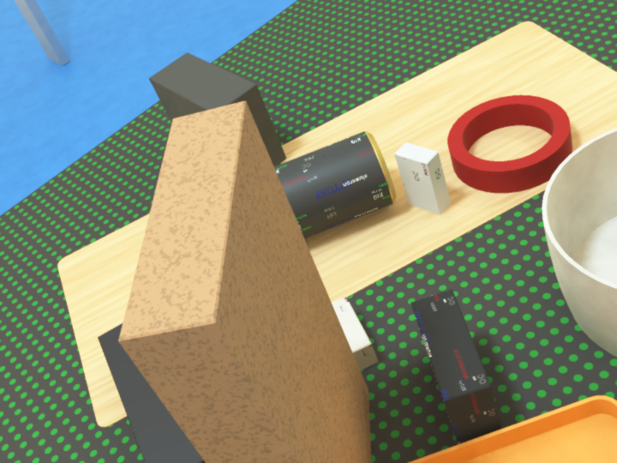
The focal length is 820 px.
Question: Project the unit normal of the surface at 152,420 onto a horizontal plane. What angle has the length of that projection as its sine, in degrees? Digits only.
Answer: 0

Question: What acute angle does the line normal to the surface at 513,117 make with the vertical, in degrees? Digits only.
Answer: 90

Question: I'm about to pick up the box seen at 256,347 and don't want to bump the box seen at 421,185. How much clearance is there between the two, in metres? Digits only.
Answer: 0.175

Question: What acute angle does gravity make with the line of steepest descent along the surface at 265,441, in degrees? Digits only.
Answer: 0

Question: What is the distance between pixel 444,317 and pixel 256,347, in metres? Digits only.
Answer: 0.210

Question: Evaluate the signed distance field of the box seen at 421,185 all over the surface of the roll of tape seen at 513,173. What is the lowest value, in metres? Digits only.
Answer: 0.024

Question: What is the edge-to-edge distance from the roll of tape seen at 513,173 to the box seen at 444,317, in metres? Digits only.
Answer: 0.152

